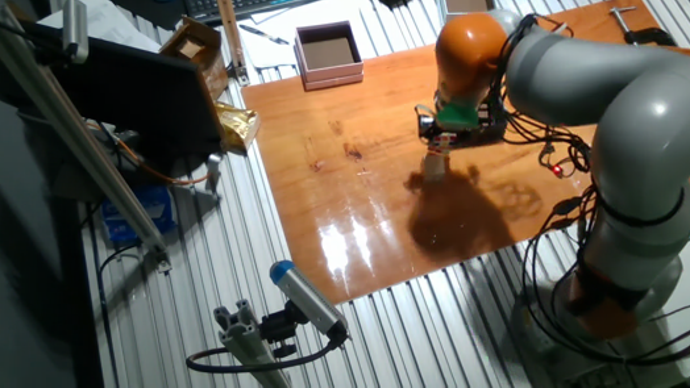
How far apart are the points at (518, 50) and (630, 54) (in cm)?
16.2
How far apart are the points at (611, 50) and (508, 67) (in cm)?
15.0
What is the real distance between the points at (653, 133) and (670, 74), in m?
0.088
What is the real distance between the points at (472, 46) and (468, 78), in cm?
6.0
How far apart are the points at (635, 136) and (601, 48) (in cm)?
18.9
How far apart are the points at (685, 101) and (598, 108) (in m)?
0.154
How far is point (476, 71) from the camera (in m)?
0.994
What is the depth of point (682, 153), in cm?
68.2
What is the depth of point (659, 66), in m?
0.739
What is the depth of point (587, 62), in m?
0.818
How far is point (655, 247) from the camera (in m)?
0.836
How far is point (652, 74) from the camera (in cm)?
73.5
